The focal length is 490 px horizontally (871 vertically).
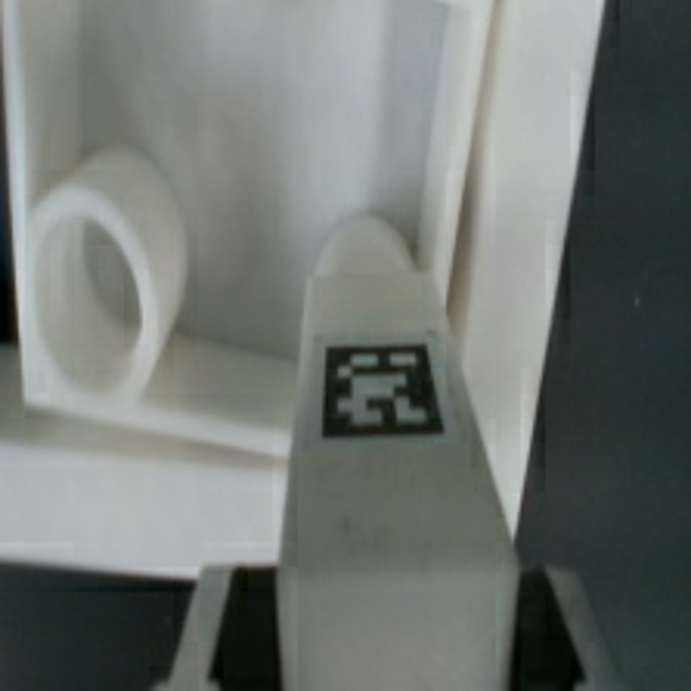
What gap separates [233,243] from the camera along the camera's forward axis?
14.7 cm

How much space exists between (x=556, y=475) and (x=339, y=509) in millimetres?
123

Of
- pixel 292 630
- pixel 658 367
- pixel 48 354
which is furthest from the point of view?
pixel 658 367

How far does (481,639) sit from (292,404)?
83 mm

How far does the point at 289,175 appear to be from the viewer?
0.142m

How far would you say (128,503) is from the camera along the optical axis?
0.133 meters

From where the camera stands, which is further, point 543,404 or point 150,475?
point 543,404

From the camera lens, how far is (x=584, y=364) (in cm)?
15.8

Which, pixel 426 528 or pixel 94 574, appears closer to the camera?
pixel 426 528

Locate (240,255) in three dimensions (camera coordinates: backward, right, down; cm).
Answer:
(-14.8, -3.2, -1.5)

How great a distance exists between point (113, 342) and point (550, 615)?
123mm

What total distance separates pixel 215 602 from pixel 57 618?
0.436 feet

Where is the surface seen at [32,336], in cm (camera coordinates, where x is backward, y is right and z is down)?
(-12.5, -7.9, -0.1)

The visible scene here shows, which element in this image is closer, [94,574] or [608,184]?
[608,184]

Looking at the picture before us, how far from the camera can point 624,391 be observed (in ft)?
0.526

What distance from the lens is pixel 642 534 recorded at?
173 millimetres

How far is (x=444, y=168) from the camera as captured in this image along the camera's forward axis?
11.8 cm

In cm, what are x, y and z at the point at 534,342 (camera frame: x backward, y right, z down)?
(-12.3, 4.8, 0.0)

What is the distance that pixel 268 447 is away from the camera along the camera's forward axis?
131mm

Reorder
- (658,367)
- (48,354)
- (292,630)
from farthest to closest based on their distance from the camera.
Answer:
(658,367)
(48,354)
(292,630)

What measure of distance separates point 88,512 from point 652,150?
0.169m

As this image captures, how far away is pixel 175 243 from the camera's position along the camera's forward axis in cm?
13.9

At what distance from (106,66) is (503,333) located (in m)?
0.113
